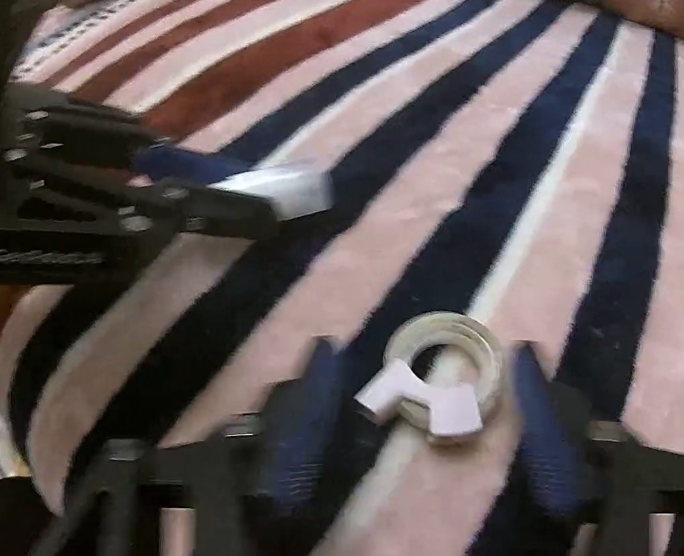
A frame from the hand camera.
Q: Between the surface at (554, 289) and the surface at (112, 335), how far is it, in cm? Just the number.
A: 19.3
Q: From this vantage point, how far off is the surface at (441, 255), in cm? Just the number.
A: 17.3
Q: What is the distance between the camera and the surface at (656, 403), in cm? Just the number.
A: 11.9
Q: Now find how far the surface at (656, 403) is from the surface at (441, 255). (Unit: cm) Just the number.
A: 10.9
